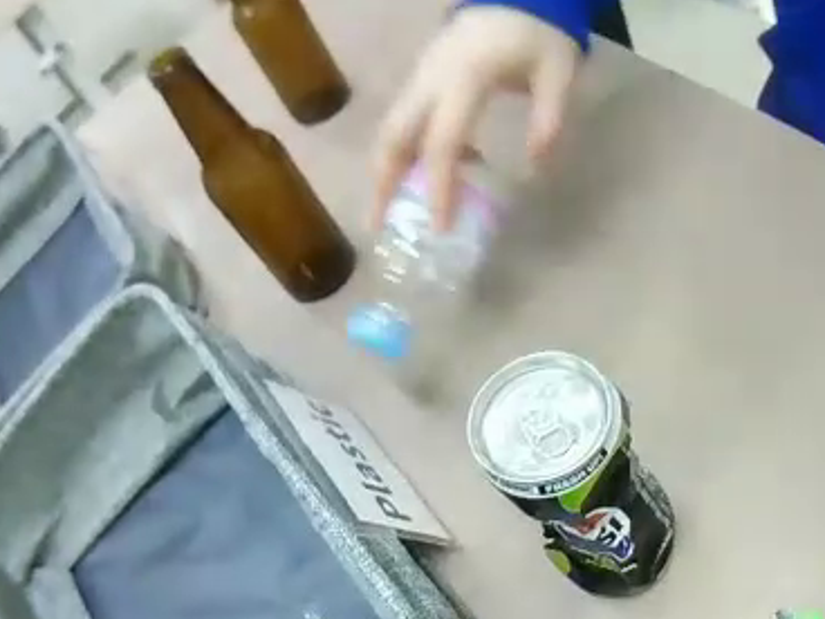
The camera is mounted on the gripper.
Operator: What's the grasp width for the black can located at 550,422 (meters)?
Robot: 0.046 m.
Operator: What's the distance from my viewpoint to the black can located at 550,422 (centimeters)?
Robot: 28.6 cm.
